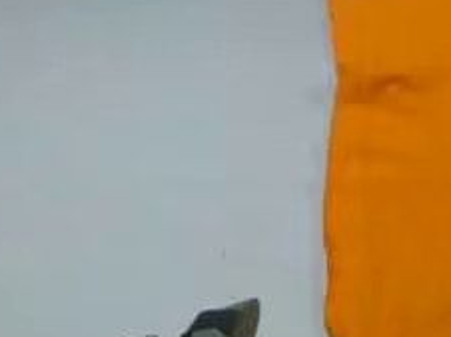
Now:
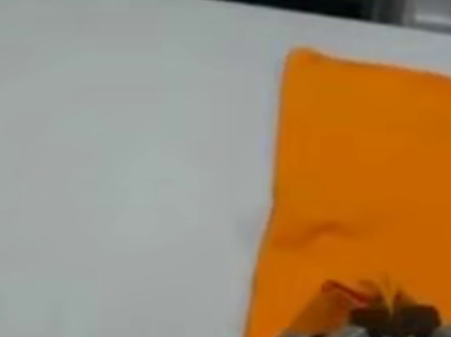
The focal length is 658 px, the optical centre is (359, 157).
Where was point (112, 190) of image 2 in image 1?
[173, 131]
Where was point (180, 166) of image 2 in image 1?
[239, 104]
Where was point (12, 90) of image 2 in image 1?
[67, 56]
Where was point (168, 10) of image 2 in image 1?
out of view
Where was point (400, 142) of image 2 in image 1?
out of view
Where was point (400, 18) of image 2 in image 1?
out of view
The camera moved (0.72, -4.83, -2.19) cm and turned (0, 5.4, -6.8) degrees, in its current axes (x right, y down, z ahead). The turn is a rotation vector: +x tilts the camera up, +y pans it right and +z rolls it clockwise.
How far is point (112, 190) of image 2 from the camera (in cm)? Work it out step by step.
Match in image 1: (173, 131)
Lens distortion: small
Without the rotation = (173, 131) rotated by (0, -5.4, 6.8) degrees = (109, 104)
Shift in y = 104 − 190 = -86 px
Pixels from centre = 104 − 157 = -53 px
Depth = (focal length × move down − pixels from centre × move ahead) ÷ shift = (658 × (-4.83) − (-53) × (-2.19)) ÷ (-86) = (-3178.14 − 116.07) ÷ (-86) = -3294.21 ÷ (-86) = 38.3 cm
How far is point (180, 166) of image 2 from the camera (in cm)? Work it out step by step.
Match in image 1: (239, 104)
Lens distortion: small
Without the rotation = (239, 104) rotated by (0, -5.4, 6.8) degrees = (181, 85)
Shift in y = 85 − 166 = -81 px
Pixels from centre = 85 − 157 = -72 px
Depth = (focal length × move down − pixels from centre × move ahead) ÷ shift = (658 × (-4.83) − (-72) × (-2.19)) ÷ (-81) = (-3178.14 − 157.68) ÷ (-81) = -3335.82 ÷ (-81) = 41.2 cm
